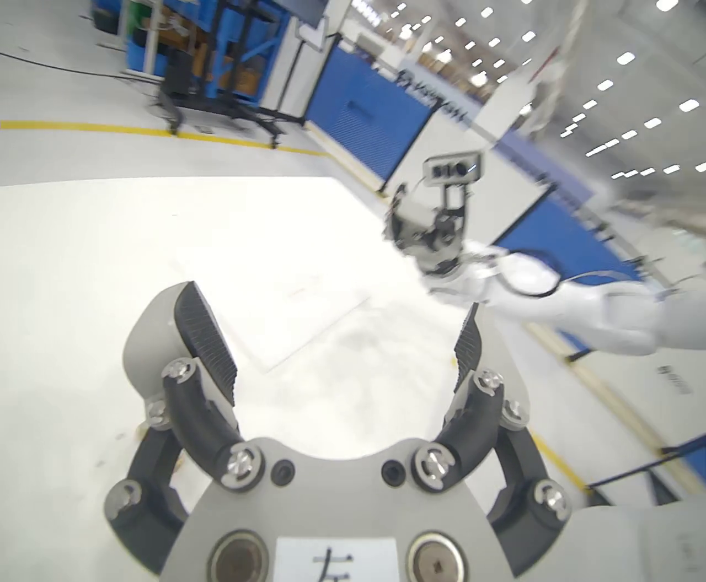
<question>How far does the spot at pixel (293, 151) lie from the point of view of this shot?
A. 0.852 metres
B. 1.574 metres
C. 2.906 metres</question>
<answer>C</answer>
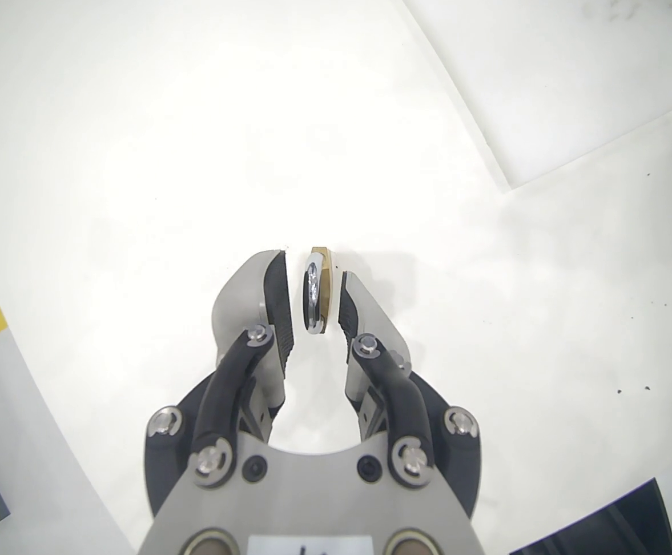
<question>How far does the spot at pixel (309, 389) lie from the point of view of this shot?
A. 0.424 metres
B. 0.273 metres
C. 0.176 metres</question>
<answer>C</answer>
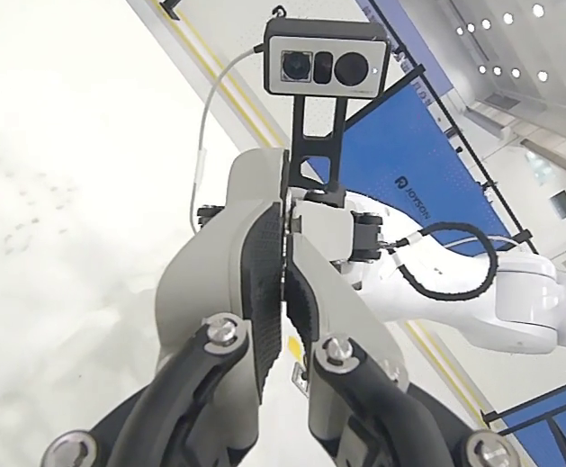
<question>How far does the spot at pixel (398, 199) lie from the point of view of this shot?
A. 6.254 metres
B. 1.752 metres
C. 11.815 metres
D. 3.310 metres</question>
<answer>D</answer>
